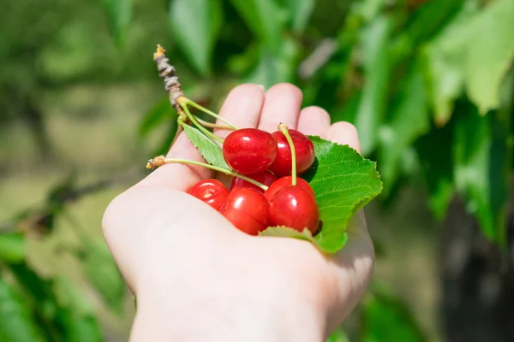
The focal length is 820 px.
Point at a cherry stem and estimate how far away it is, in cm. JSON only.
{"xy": [223, 170], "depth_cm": 35.4}
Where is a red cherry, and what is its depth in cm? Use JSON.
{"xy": [249, 150], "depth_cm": 33.8}
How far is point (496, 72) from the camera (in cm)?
33.3
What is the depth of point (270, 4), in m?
0.375
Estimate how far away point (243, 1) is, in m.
0.370
